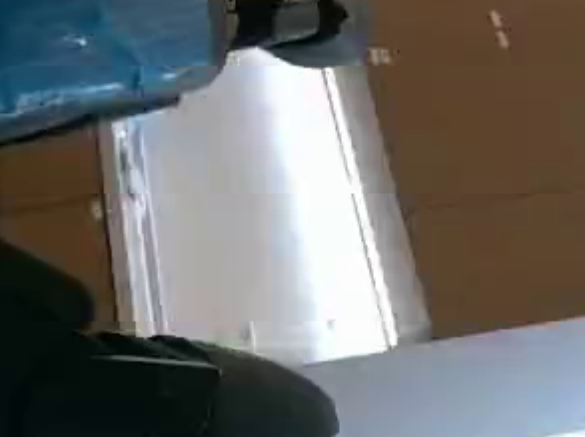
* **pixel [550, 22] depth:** 2.14 m
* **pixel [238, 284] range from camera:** 1.97 m
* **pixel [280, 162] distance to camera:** 2.14 m
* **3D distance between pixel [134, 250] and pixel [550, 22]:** 1.24 m
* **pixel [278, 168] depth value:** 2.13 m
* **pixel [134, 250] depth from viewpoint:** 1.87 m
